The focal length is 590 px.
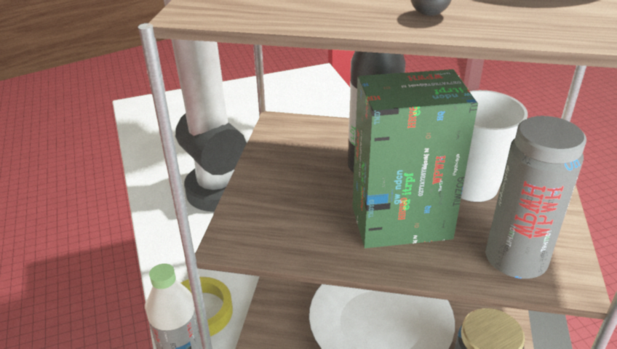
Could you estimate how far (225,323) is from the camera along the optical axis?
0.849 metres

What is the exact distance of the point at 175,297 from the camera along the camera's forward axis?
708 millimetres

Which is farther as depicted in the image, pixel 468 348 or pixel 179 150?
pixel 179 150

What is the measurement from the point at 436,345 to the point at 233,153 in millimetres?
458

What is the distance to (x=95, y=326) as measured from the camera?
1694 millimetres

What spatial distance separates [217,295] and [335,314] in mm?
185

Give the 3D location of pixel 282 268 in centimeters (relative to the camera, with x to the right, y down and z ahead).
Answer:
(-2.6, 9.4, 58.6)

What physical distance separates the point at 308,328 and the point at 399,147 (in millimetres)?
397

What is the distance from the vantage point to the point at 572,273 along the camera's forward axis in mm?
576

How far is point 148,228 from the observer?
40.35 inches

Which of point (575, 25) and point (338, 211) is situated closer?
point (575, 25)

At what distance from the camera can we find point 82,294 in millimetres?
1793

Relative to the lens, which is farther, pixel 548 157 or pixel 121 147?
pixel 121 147

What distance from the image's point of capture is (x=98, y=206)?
2123mm

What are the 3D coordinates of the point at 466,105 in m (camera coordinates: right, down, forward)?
(0.139, -0.060, 0.517)

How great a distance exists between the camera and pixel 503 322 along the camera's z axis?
2.325ft

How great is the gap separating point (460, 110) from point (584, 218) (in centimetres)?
23.0
